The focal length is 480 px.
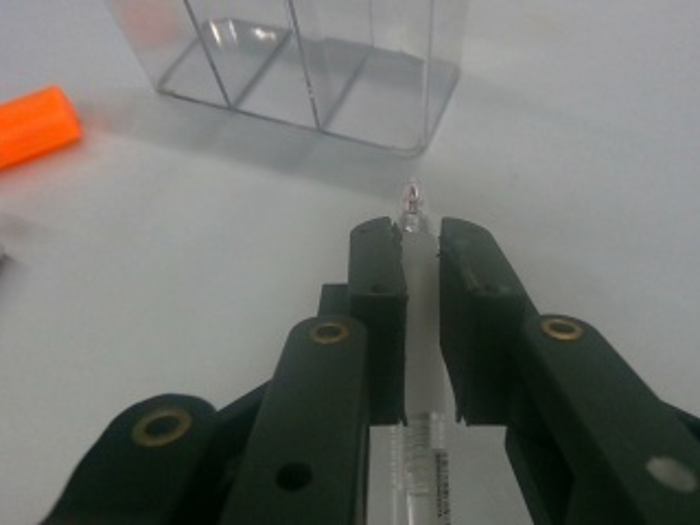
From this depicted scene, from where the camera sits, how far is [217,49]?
0.18 meters

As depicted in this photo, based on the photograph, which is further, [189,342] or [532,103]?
[532,103]

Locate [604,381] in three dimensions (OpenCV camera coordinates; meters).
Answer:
(0.033, 0.016, 0.060)

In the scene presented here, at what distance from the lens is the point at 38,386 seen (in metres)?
0.15

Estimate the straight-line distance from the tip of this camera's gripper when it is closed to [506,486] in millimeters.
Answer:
59

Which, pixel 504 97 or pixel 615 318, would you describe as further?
pixel 504 97

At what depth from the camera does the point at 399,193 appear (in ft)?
0.57

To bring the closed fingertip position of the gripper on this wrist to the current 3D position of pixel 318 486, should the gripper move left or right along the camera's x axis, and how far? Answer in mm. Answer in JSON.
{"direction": "left", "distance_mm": 20}

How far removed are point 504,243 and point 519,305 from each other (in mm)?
88

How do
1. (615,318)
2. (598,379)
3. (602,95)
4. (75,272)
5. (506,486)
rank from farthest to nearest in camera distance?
(602,95) > (75,272) > (615,318) > (506,486) > (598,379)

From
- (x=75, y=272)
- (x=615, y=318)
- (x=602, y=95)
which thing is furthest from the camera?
(x=602, y=95)

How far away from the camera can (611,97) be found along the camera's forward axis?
190 mm

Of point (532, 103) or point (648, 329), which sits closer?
point (648, 329)

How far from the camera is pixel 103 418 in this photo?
0.14m

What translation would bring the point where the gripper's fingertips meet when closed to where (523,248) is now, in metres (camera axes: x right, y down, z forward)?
(0.043, -0.011, 0.046)

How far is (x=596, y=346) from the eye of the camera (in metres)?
0.07

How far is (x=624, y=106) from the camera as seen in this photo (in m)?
0.19

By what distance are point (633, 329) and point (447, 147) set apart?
0.09 metres

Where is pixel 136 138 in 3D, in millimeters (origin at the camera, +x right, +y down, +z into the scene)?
(-88, -51, 203)

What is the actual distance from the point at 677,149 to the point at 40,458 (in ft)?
0.77

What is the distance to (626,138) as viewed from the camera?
0.583ft

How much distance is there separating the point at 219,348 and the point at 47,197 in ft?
0.33

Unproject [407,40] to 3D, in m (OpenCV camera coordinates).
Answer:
(0.026, -0.099, 0.210)

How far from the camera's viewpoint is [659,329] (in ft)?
0.45

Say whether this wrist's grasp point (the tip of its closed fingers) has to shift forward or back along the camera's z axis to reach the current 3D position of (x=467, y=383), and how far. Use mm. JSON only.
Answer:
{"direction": "back", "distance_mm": 32}

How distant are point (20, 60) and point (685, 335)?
0.30 metres

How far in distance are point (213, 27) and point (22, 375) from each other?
12.9 centimetres
